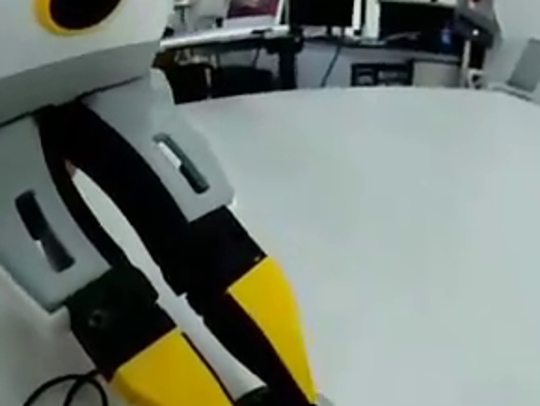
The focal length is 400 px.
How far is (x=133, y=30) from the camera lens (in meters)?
0.102

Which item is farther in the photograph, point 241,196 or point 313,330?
point 241,196

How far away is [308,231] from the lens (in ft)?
0.822

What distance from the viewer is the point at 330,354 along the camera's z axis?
16.0 centimetres

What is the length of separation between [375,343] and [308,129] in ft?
1.071

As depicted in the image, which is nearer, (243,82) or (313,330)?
(313,330)

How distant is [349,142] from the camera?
0.414 m

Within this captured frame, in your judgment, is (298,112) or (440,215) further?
(298,112)

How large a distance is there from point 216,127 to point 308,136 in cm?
11.3

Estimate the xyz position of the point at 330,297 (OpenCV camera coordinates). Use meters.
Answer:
(0.031, 0.048, 0.194)

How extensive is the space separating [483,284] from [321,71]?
5.633 feet

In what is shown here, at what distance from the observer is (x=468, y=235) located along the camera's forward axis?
0.809ft

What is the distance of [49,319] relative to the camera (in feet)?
0.587

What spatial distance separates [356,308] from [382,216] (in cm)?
10.0

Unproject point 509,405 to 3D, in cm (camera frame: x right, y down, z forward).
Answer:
(10.1, 8.2, 12.7)

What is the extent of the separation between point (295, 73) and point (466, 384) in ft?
2.440

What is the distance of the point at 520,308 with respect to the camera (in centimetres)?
18.0

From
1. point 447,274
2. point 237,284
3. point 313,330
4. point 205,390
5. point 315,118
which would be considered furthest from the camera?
point 315,118

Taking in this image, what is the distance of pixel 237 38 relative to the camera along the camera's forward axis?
1.986 ft

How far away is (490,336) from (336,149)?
0.851 ft

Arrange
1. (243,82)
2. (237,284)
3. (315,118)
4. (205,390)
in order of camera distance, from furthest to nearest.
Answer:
(243,82), (315,118), (237,284), (205,390)

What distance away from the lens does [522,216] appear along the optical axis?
271 millimetres

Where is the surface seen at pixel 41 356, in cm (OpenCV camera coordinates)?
(-11.1, 7.0, 15.6)
